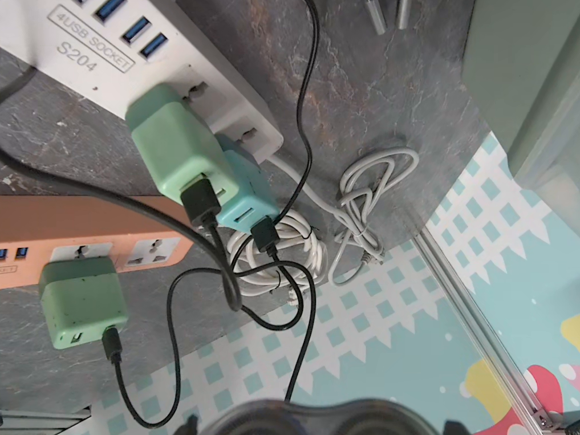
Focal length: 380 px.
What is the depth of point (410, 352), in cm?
78.2
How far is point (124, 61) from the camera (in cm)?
15.7
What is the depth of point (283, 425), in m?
0.07
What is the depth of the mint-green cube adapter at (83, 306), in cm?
22.9
